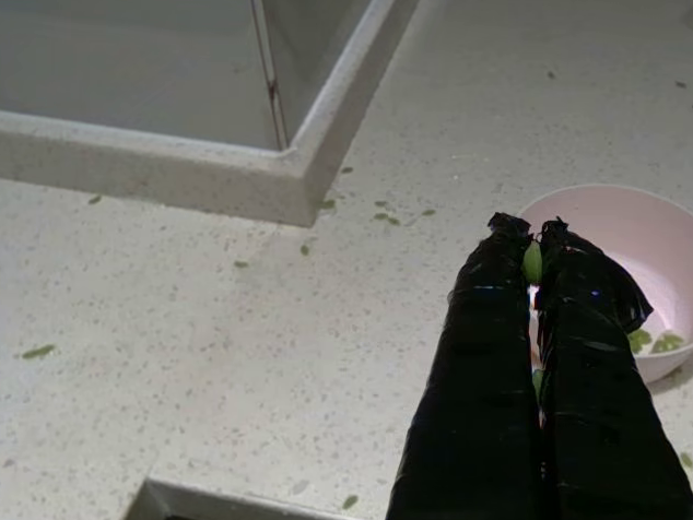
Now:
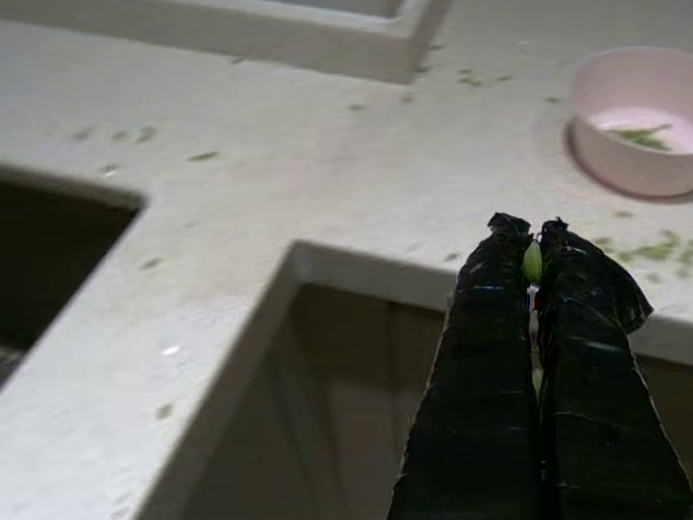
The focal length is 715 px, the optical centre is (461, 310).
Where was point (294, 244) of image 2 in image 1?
[143, 487]
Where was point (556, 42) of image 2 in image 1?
[495, 154]
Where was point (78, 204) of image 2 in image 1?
out of view
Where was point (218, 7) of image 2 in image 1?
[64, 138]
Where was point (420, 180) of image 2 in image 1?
[316, 375]
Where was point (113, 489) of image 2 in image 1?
out of view
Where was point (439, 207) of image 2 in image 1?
[339, 416]
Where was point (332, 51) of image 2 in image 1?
[212, 189]
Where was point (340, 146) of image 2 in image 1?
[217, 326]
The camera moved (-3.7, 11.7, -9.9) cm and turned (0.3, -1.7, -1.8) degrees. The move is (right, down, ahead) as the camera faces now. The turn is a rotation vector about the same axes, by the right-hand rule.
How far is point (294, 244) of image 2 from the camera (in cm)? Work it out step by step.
Same point in image 1: (143, 487)
Lens distortion: small
With the camera's turn undone = (143, 487) rotated by (-0.3, 1.7, 1.8) degrees = (162, 479)
Disparity in y = 479 - 244 = 235 px
Pixels from centre = 479 - 310 = 169 px
Depth = (focal length * move down - pixels from centre * move ahead) / disparity = (715 * 11.7 - 169 * (-9.9)) / 235 = (8365.5 - (-1673.1)) / 235 = 10038.6 / 235 = 42.7 cm
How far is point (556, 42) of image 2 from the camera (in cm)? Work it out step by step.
Same point in image 1: (495, 154)
Lens distortion: small
With the camera's turn undone = (495, 154) rotated by (-0.3, 1.7, 1.8) degrees = (521, 159)
Disparity in y = 159 - 42 = 117 px
Pixels from centre = 159 - 310 = -151 px
Depth = (focal length * move down - pixels from centre * move ahead) / disparity = (715 * 11.7 - (-151) * (-9.9)) / 117 = (8365.5 - 1494.9) / 117 = 6870.6 / 117 = 58.7 cm
